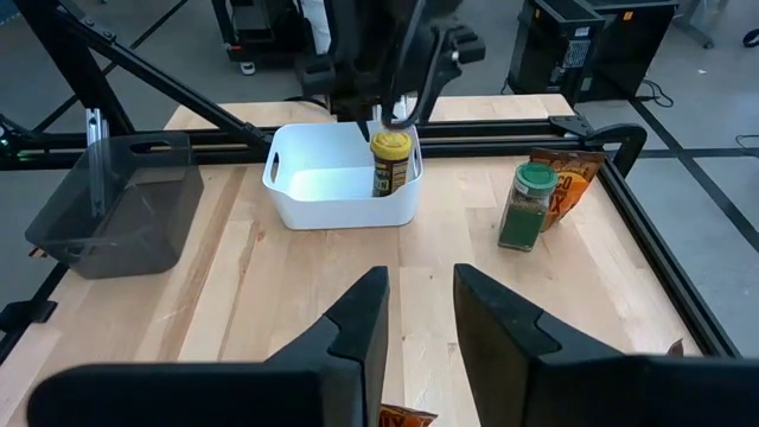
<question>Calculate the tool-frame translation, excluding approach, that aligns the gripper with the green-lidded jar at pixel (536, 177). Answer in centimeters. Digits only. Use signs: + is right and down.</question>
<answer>(16, 5)</answer>
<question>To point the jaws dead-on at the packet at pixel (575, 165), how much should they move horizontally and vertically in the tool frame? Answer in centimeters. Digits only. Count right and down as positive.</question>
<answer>(21, 4)</answer>
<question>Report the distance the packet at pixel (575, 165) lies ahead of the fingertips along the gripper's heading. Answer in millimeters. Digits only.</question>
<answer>328</answer>
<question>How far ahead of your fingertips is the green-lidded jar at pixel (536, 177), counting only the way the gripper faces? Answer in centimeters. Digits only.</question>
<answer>31</answer>
